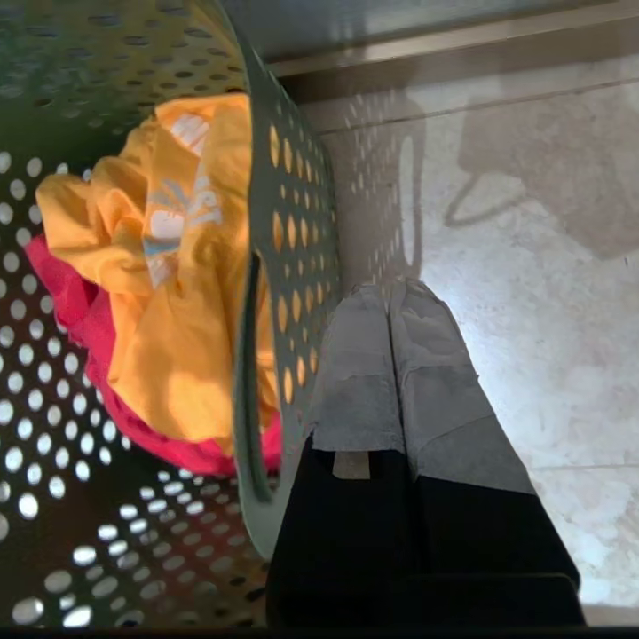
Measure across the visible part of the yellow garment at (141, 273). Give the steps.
Real size ≈ 23.2 cm
Edges: (138, 414), (145, 122)
Size in pixels = √((145 − 138)² + (414 − 122)²) = 292 px
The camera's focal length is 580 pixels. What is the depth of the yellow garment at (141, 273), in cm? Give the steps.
Distance = focal length × real size ÷ size in pixels = 580 × 23.2 ÷ 292 = 46.1 cm
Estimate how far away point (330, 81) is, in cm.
46.8
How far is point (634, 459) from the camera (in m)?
0.523
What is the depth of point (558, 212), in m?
0.503
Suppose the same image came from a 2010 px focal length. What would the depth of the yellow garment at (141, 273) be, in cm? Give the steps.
Distance = focal length × real size ÷ size in pixels = 2010 × 23.2 ÷ 292 = 159.7 cm
